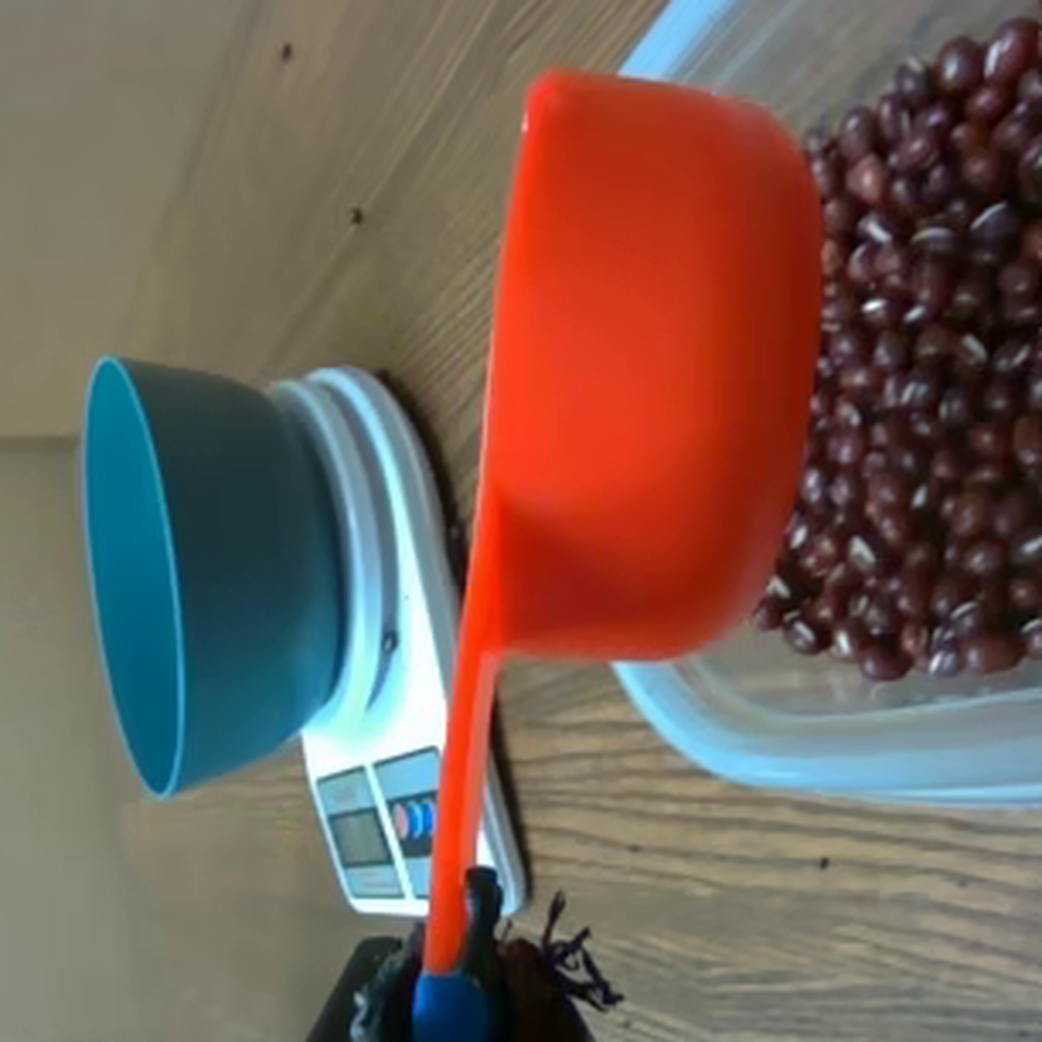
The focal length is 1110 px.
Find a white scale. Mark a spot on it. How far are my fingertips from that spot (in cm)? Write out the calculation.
Where the fingertips would meet: at (482, 1000), depth ≈ 9.5 cm
White scale: at (376, 733), depth ≈ 42.9 cm
Forward = object depth − fingertip depth = 42.9 − 9.5 = 33.4 cm
Right of the fingertips ≈ -4.2 cm
Down from the fingertips ≈ 1.9 cm
Straight-line distance = √(forward² + right² + down²) = √(33.4² + (-4.2)² + 1.9²) = 33.7 cm
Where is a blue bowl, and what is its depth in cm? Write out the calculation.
Pixel: (209, 509)
Opposite edges: (191, 372), (240, 764)
Size in pixels = √((240 − 191)² + (764 − 372)²) = 395 px
Real size ≈ 13.8 cm
Distance from the camera = focal length × real size / size in pixels = 1110 × 13.8 / 395 = 38.8 cm
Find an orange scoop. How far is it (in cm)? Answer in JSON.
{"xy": [655, 308], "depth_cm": 9.4}
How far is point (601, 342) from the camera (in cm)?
9.4
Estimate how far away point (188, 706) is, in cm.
35.8
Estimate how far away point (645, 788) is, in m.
0.315
